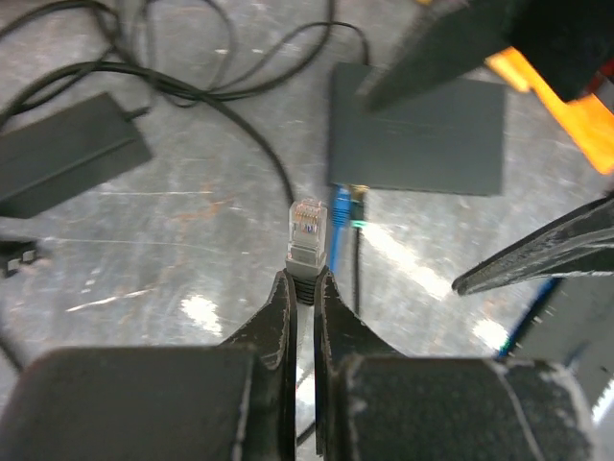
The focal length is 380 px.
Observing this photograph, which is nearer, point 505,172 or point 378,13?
point 378,13

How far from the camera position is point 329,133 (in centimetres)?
32.6

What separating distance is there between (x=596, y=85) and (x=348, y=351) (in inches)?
5.68

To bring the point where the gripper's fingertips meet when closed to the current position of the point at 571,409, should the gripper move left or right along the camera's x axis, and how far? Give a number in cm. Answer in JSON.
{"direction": "right", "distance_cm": 2.4}

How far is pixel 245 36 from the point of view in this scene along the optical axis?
0.311 meters

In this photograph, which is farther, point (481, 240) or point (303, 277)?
point (481, 240)

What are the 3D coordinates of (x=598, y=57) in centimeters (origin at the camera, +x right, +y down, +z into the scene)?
(10.3, -6.3, 13.4)

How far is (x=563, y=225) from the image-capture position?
0.342 ft

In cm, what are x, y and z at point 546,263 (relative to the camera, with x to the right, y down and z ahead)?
(7.0, 0.9, 11.1)

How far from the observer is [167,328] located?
0.304m

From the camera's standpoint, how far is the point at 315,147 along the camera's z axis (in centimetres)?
32.5

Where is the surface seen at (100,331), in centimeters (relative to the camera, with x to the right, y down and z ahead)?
(-16.7, 7.9, 29.4)

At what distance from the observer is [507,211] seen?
36.4 centimetres

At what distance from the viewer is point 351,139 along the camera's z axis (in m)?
0.305

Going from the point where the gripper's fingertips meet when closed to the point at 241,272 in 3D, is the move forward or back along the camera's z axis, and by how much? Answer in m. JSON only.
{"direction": "forward", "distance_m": 0.165}

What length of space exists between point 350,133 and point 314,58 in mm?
77

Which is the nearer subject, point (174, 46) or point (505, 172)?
point (174, 46)

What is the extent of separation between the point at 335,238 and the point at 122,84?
0.209 m

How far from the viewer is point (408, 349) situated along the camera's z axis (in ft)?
1.135

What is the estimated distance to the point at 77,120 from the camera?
0.769 feet

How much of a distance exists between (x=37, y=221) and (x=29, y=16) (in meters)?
0.152

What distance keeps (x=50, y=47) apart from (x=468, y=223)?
14.88 inches

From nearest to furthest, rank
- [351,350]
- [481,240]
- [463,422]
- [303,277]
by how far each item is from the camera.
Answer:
[463,422] → [351,350] → [303,277] → [481,240]

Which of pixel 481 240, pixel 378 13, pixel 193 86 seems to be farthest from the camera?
pixel 481 240

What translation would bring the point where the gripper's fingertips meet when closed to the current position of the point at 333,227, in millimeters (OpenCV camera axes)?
(19, -23, 169)

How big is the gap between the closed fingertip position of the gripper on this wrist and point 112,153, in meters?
0.175

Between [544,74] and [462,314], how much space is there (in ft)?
0.819
